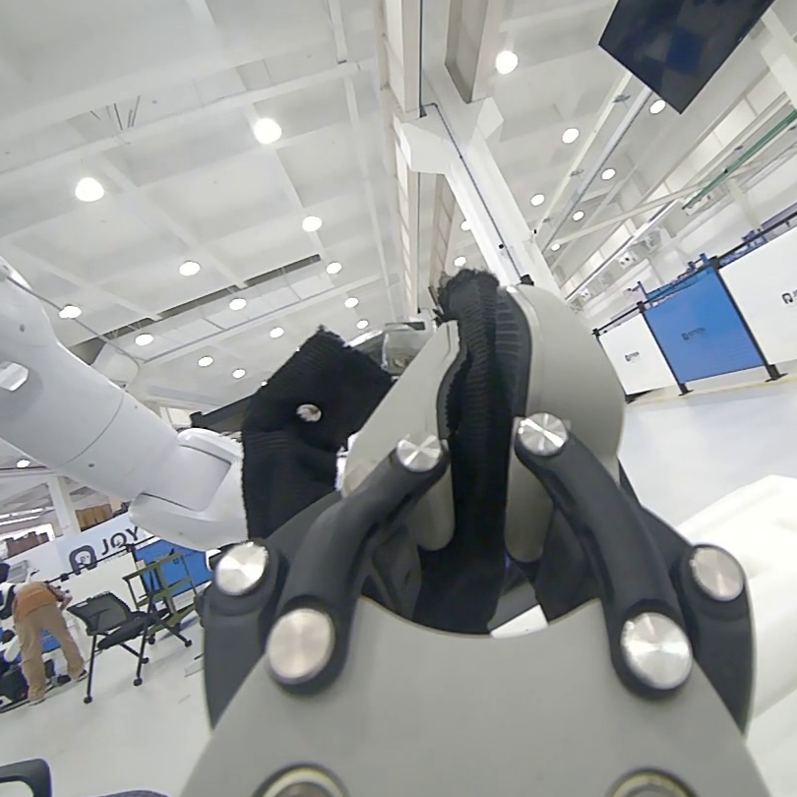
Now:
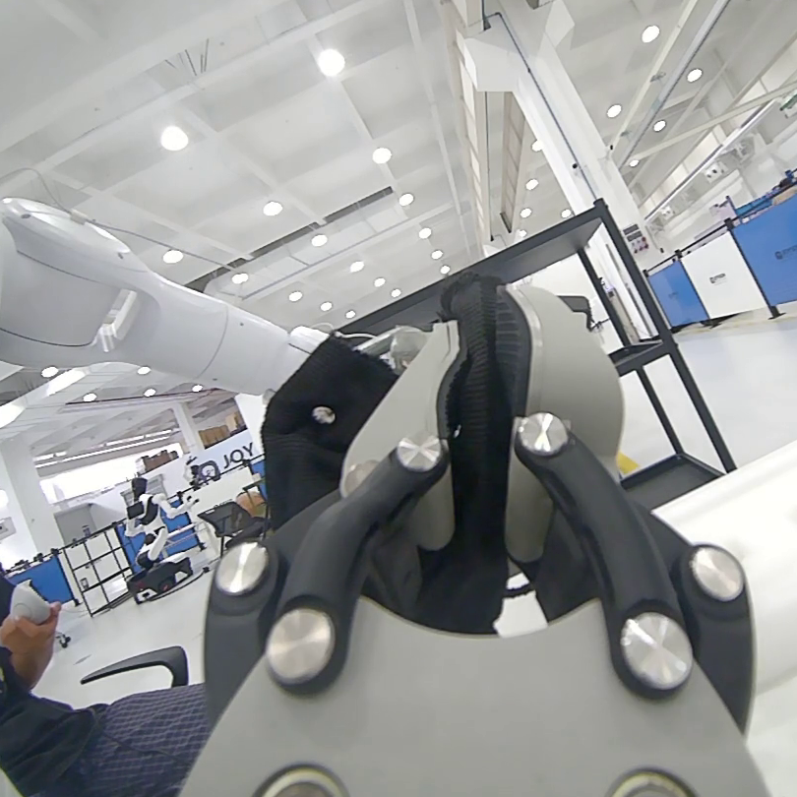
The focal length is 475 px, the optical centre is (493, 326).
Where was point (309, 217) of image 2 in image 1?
[228, 280]
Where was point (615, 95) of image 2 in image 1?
[538, 186]
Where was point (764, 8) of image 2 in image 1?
[667, 121]
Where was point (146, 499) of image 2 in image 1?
[6, 588]
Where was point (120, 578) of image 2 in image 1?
out of view
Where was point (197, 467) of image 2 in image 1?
[69, 553]
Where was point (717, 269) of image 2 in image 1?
[632, 347]
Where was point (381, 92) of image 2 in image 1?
[314, 164]
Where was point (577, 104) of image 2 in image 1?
[505, 190]
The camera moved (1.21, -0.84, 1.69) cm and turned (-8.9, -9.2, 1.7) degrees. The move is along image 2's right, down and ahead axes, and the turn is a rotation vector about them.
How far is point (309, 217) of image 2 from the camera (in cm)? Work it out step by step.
Match in image 1: (228, 280)
Lens distortion: small
Without the rotation = (228, 280) rotated by (8.9, 9.2, -1.7) degrees = (313, 216)
Shift in x = 313 - 309 = 4 px, too small to triangulate
Estimated depth: about 594.6 cm
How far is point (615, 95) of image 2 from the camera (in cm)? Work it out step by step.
Match in image 1: (538, 186)
Lens distortion: small
Without the rotation = (538, 186) rotated by (8.9, 9.2, -1.7) degrees = (617, 93)
Shift in x = 617 - 615 = 2 px, too small to triangulate
Estimated depth: about 555.3 cm
